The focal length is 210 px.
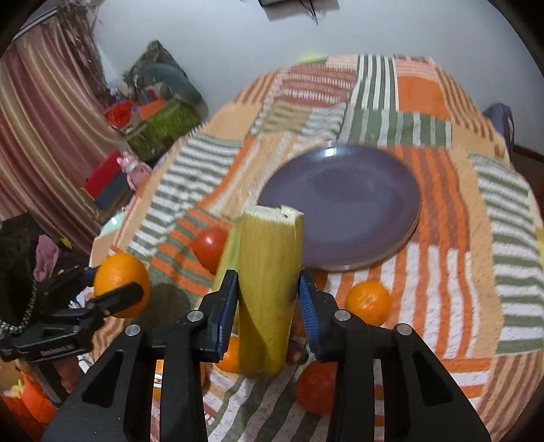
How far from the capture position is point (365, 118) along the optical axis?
32.3 centimetres

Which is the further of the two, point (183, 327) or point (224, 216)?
point (224, 216)

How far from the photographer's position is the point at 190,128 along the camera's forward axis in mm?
1439

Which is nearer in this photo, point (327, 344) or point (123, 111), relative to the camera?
point (327, 344)

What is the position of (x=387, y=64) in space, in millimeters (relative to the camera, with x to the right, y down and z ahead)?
(322, -425, 360)

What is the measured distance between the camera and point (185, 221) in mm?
294

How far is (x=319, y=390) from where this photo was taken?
95 mm

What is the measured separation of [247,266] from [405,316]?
5.16 inches

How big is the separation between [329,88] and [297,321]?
1.522ft

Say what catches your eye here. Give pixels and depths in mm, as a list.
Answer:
- purple plate [340, 204]: 221 mm
- yellow-green stalk [270, 289]: 98 mm

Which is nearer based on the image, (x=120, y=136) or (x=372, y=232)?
(x=372, y=232)

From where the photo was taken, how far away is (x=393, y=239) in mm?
165

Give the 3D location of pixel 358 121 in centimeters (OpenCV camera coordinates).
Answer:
(17.1, -19.2, 32.4)

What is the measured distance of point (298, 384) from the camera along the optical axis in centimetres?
10.7

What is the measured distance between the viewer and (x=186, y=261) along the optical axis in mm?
256

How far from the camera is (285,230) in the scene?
0.10m

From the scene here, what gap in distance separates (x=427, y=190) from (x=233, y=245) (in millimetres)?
222

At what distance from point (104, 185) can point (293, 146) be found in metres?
0.95
